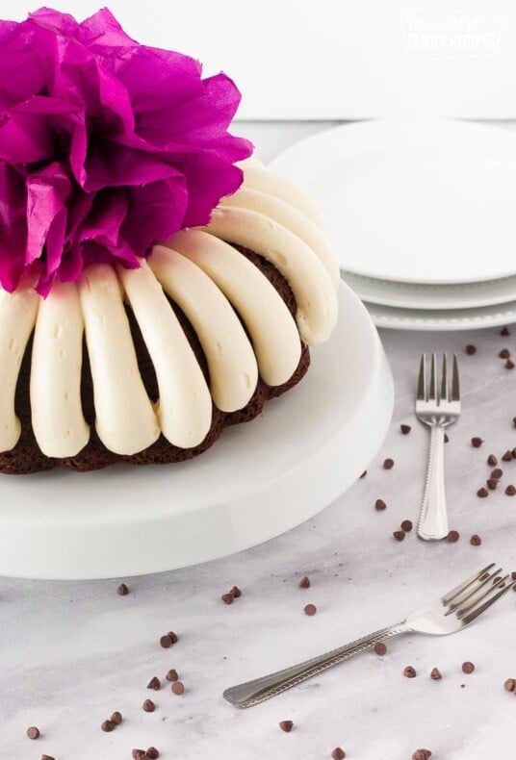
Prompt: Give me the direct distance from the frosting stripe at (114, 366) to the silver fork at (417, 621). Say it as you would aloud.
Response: Nine inches.

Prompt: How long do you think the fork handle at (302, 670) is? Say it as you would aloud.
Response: Four inches.

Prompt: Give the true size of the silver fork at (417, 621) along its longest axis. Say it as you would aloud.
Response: Seven inches.

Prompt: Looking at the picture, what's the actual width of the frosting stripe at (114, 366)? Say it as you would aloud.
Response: One inch.

